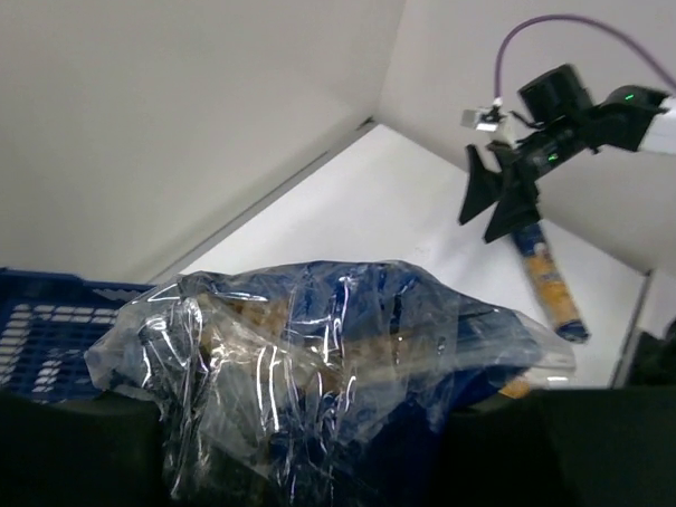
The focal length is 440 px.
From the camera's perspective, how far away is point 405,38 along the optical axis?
0.982 m

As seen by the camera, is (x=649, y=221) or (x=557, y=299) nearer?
(x=557, y=299)

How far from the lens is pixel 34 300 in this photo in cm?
46.7

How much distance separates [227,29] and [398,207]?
50.0 cm

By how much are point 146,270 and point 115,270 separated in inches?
2.76

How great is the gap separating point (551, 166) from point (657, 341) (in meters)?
0.460

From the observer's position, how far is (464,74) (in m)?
0.950

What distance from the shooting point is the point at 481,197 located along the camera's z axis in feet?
2.259

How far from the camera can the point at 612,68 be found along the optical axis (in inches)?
30.87

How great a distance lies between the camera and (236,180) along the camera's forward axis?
0.815m

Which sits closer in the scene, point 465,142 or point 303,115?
point 303,115

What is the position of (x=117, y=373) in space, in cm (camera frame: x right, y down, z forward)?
(-4.4, 2.4, 8.5)

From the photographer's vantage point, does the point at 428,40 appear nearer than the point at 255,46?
No

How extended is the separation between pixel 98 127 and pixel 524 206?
0.548 metres

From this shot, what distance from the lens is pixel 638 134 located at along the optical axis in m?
0.541

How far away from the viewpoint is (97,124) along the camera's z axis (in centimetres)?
50.8

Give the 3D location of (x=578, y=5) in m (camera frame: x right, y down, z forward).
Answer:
(0.415, -0.430, 0.761)
